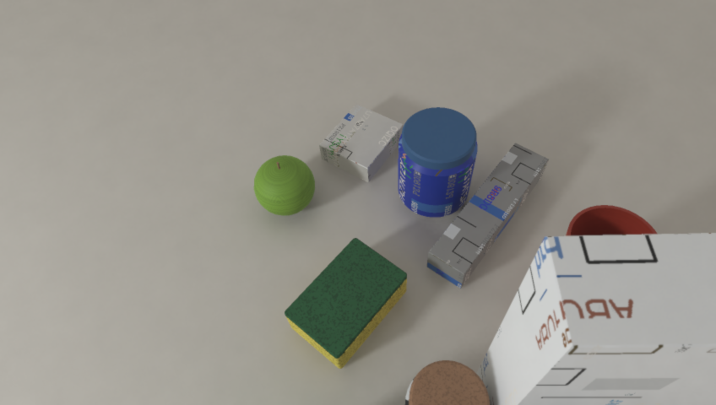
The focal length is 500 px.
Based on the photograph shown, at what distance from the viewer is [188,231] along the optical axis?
1.975 feet

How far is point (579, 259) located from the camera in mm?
228

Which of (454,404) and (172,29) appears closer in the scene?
(454,404)

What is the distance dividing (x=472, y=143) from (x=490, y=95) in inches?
8.45

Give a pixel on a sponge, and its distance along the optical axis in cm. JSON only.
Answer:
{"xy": [347, 301], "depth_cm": 49.6}

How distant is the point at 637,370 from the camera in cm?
23.4

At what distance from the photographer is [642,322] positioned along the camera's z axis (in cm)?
21.0

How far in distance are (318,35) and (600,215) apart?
0.52 metres

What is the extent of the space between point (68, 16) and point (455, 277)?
80.3cm

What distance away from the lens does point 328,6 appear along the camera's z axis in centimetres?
83.6

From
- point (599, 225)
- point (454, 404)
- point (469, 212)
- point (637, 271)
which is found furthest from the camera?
point (469, 212)

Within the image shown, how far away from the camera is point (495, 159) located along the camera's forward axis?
0.63 meters

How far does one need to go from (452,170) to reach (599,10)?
1.558 ft

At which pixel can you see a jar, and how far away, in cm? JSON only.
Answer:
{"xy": [436, 161], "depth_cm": 50.6}

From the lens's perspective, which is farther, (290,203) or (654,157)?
(654,157)

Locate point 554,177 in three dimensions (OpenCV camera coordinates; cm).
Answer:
(24.2, -3.1, 61.3)

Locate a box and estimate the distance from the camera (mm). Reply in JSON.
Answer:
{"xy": [485, 215], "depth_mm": 547}

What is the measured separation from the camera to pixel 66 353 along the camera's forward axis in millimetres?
525

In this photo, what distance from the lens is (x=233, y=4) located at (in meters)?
0.85

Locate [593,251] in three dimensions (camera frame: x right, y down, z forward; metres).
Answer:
(0.109, 0.022, 0.230)
